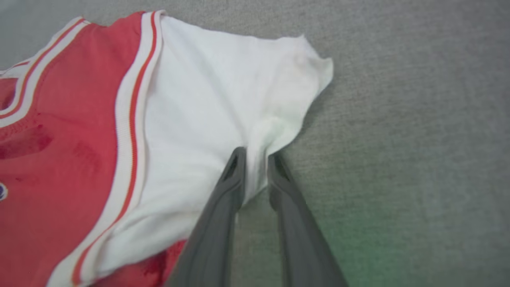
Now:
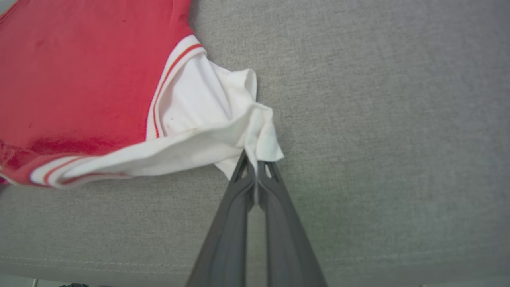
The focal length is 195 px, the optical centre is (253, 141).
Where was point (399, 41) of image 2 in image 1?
[423, 178]
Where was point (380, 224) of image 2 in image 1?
out of view
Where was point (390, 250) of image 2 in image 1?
out of view
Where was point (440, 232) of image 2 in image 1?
out of view
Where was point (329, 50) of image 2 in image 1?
[314, 184]
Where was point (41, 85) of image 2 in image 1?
out of view
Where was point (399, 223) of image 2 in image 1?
out of view
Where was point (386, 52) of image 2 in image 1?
[401, 197]
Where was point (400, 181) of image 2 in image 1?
out of view
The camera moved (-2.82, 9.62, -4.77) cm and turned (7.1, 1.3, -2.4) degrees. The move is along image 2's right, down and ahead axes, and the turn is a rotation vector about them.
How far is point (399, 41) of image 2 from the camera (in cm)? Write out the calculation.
Match in image 1: (423, 178)
Lens distortion: too large to triangulate
Depth ≈ 12.7 cm
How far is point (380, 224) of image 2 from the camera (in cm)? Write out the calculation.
Match in image 1: out of view, so can't triangulate
Depth ≈ 11.6 cm
